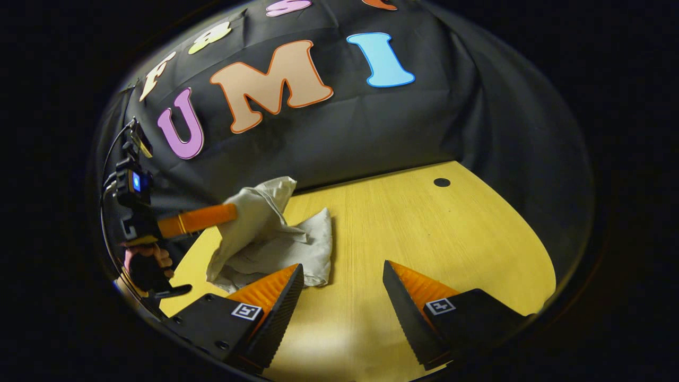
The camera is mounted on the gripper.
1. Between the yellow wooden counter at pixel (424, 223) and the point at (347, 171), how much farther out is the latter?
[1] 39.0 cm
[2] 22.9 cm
[2]
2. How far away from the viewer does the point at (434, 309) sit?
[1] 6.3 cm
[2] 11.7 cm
[1]
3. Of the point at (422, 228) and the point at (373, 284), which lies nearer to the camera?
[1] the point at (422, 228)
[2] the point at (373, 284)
[2]
